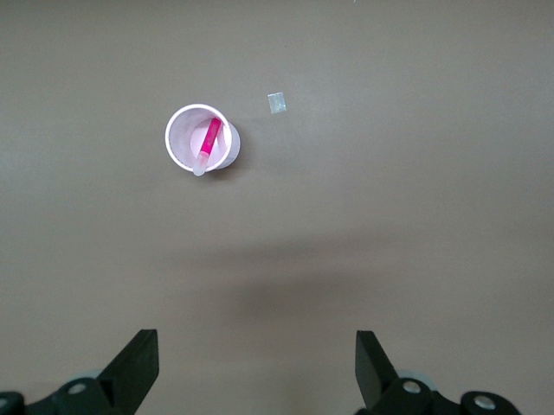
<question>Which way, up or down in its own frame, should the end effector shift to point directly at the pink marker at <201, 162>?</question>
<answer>Up</answer>
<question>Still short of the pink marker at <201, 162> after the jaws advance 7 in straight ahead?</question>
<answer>Yes</answer>
